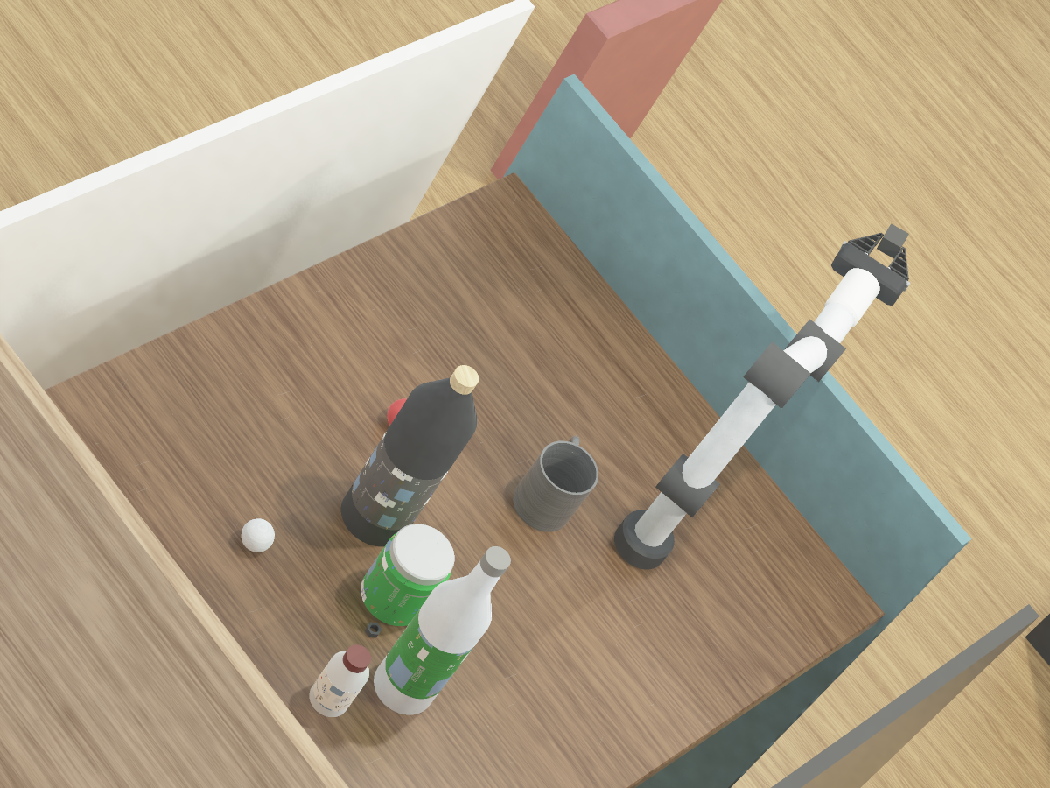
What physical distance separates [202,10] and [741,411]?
2.07 m

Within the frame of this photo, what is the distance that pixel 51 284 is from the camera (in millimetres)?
3521

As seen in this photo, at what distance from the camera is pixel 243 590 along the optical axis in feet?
11.19

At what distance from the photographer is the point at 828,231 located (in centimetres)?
551.8

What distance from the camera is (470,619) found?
3.25m

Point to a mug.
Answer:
(556, 485)

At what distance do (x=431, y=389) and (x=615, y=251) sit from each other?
616 millimetres

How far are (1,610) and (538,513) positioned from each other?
0.73 metres

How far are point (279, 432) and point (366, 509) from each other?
0.547 ft

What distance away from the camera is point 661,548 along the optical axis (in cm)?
364.8

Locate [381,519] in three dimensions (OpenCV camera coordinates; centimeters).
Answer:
(-17.3, 15.1, 347.6)

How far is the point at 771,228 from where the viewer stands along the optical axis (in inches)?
215.09

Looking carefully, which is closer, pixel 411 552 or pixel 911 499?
pixel 411 552

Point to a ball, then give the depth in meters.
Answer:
(257, 535), 3.417 meters

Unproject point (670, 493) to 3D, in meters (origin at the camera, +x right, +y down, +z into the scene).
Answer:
(0.180, 0.122, 3.553)

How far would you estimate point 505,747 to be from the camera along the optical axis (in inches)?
135.01

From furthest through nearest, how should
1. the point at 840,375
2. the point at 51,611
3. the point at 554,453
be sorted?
1. the point at 840,375
2. the point at 554,453
3. the point at 51,611

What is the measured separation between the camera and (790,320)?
17.540 ft

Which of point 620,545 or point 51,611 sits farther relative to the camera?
point 620,545
